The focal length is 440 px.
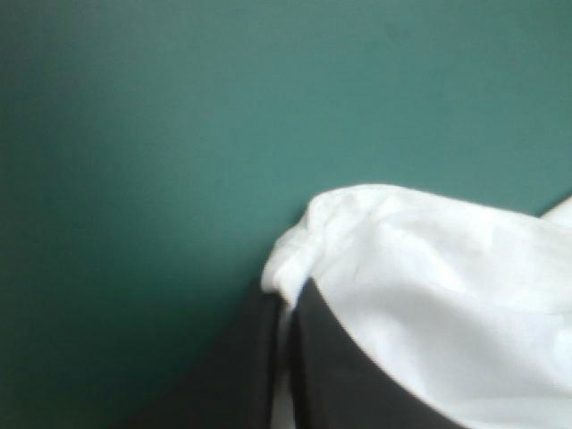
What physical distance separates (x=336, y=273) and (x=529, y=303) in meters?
0.057

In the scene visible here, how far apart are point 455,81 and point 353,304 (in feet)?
0.281

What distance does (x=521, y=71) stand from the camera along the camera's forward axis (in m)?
0.160

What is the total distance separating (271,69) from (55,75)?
2.56 inches

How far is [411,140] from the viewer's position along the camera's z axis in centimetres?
14.7

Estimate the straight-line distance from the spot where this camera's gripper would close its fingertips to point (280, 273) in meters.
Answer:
0.014

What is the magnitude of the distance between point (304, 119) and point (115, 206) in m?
0.063

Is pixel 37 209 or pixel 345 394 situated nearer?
pixel 345 394

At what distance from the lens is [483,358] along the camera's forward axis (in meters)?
0.124

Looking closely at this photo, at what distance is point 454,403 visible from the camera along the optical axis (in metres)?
0.125

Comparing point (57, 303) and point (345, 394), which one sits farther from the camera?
point (57, 303)

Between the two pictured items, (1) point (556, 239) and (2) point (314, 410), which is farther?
(1) point (556, 239)

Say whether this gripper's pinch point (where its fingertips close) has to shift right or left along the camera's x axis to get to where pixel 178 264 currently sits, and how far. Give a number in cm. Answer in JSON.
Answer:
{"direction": "left", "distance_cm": 3.1}

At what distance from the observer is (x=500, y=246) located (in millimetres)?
134

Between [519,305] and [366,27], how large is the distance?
10.1 cm

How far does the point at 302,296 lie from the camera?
10.3cm

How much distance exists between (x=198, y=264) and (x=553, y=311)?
10.4 cm

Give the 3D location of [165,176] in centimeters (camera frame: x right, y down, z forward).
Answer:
(-3.4, -0.5, 13.1)

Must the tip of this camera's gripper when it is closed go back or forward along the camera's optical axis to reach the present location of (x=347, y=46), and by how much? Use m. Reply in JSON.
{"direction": "forward", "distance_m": 0.031}

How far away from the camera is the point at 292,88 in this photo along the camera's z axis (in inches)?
5.67

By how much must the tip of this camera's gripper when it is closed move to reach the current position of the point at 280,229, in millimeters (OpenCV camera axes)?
(-2, -20, 12)

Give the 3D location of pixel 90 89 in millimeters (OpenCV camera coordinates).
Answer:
(-57, -31, 133)

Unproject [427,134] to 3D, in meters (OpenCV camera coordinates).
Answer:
(0.048, -0.019, 0.148)

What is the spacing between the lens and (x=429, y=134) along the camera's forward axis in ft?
0.486

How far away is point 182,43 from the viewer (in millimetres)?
141
